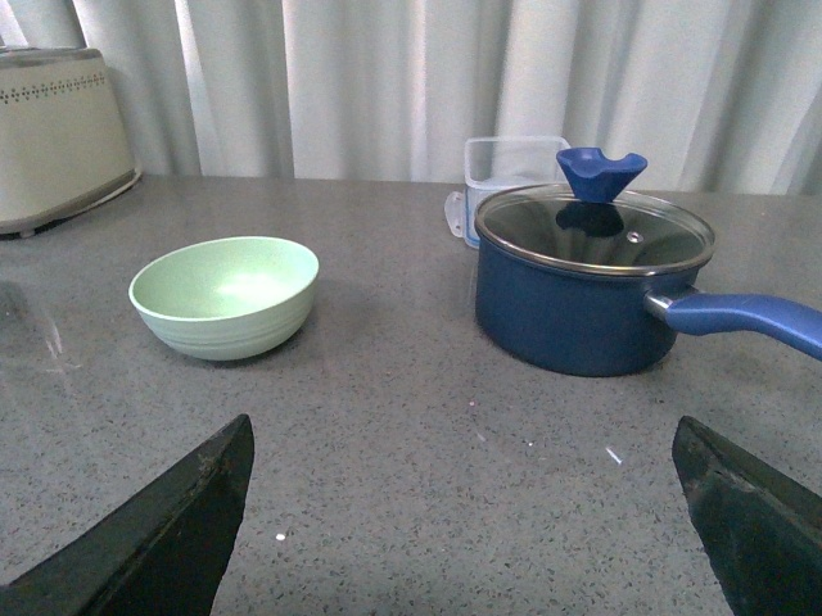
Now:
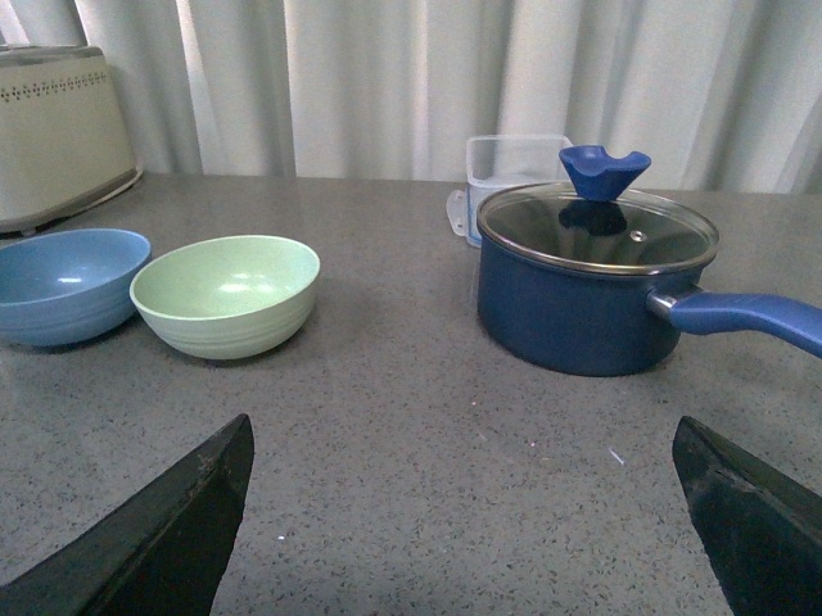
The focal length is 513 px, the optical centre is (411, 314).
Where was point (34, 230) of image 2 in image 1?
[32, 231]
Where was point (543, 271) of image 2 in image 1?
[541, 272]
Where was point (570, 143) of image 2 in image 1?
[568, 144]
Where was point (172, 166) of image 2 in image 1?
[171, 167]
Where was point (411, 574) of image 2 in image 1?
[410, 573]
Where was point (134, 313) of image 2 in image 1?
[133, 315]
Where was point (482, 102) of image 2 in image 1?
[480, 103]
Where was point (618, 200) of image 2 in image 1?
[615, 202]
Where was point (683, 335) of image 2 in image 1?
[680, 336]
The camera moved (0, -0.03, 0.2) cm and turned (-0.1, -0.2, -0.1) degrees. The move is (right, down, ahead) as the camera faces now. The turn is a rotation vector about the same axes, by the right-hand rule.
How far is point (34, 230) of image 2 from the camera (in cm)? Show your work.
Same point in image 1: (32, 231)
Lens distortion: small
Without the rotation = (32, 231) rotated by (0.1, 0.2, 0.1) degrees = (35, 230)
Disparity in x = 35 − 34 = 1 px, too small to triangulate
Depth by eye ≈ 60.5 cm
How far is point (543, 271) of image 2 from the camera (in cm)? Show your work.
Same point in image 1: (541, 272)
Lens distortion: small
Without the rotation = (541, 272) rotated by (0.1, 0.2, 0.1) degrees = (543, 271)
Disparity in x = 543 − 543 = 0 px, too small to triangulate
Depth by eye ≈ 33.5 cm
